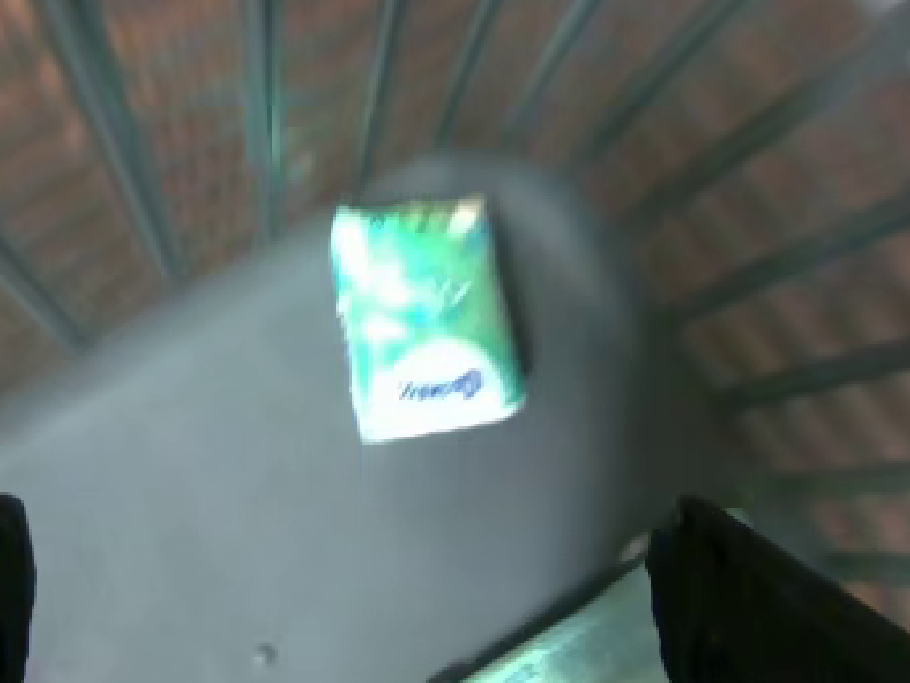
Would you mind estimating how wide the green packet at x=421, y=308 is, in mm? 56mm
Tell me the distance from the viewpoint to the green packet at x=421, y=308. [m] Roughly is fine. 0.28m
